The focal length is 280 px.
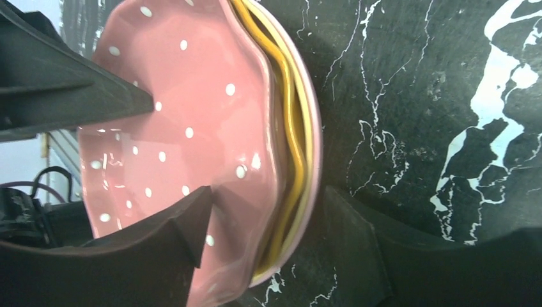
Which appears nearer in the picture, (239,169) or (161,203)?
(239,169)

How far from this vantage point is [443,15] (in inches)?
4.66

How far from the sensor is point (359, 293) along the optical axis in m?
0.093

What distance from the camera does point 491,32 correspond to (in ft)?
0.357

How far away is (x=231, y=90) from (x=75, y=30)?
404 millimetres

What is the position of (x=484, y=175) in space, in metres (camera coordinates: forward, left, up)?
(0.114, -0.089, -0.008)

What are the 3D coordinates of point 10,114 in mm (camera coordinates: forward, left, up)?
(150, 143, 23)

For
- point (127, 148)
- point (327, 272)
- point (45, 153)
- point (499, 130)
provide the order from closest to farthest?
point (499, 130)
point (327, 272)
point (127, 148)
point (45, 153)

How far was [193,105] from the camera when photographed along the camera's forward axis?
6.27 inches

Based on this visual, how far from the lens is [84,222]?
324mm

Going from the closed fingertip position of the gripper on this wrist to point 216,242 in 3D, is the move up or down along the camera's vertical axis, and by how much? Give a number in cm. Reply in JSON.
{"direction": "down", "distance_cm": 3.0}

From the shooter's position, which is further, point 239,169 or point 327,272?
point 327,272

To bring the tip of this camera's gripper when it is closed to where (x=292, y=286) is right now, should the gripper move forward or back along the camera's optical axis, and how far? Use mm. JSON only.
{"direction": "forward", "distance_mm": 34}

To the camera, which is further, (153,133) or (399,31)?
(153,133)

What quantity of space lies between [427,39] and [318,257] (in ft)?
0.425

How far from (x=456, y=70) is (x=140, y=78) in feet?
0.608

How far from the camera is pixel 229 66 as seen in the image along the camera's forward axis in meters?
0.139

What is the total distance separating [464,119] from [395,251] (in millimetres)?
83

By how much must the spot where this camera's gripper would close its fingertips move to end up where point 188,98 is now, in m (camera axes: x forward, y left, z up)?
(0.013, 0.041, 0.051)

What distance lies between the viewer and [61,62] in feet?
0.515

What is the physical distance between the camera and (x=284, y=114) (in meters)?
0.118

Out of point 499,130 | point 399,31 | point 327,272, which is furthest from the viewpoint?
point 327,272

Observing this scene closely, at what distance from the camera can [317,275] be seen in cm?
17.0

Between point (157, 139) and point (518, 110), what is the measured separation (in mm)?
188

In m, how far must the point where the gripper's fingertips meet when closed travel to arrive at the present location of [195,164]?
0.041

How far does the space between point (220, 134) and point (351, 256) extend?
0.285 feet

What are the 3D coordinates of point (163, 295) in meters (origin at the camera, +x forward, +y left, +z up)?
(0.083, 0.033, -0.042)
